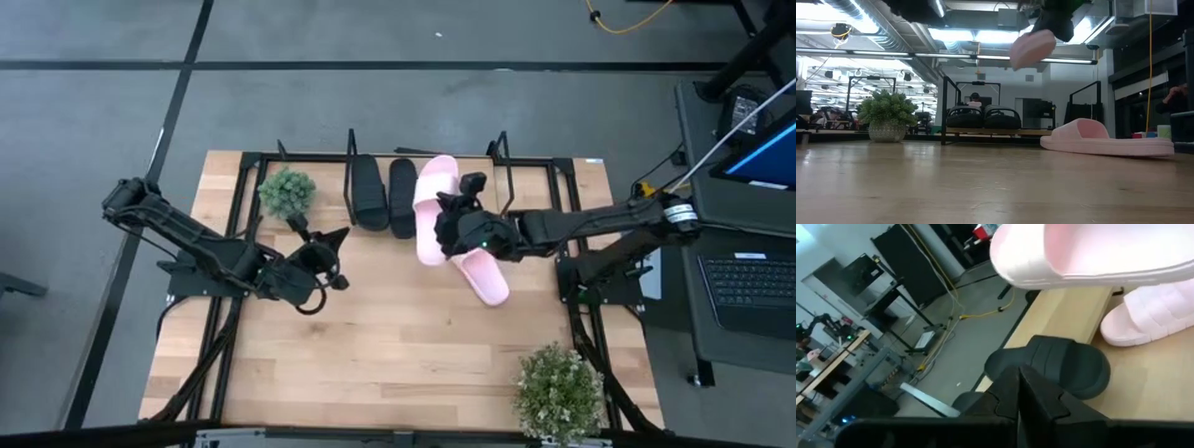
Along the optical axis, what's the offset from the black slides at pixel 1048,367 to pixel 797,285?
9.7 feet.
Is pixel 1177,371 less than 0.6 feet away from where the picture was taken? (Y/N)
N.
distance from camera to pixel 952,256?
17.1 feet.
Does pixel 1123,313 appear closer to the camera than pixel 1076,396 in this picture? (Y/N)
N.
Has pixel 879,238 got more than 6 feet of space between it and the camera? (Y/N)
Y.
